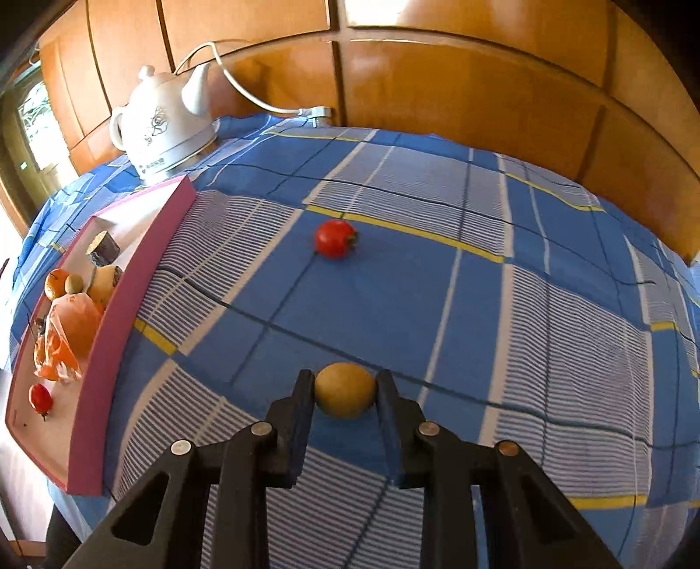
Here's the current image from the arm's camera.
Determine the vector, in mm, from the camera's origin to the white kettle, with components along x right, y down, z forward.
(-249, -249, 245)

